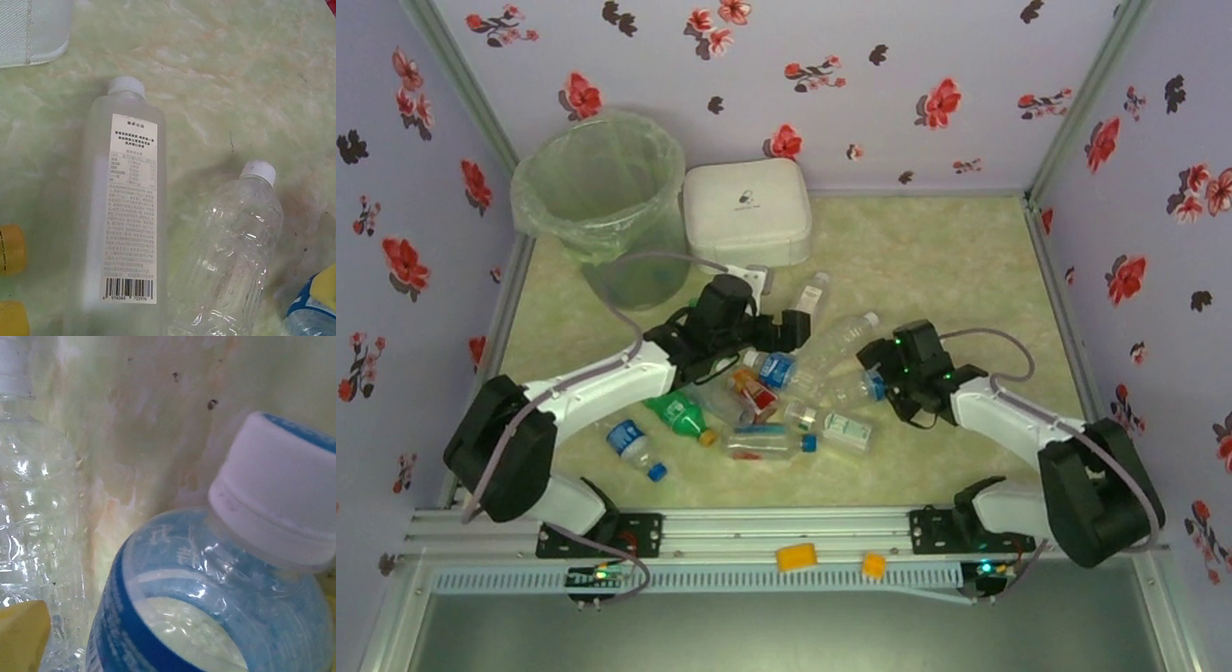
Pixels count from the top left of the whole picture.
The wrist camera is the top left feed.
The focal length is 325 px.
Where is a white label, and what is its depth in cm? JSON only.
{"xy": [126, 214], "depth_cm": 19.7}
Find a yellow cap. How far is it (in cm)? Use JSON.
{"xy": [9, 250], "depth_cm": 18.5}
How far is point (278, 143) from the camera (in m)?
0.373
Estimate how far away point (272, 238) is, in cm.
24.8
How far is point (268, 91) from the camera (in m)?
0.403
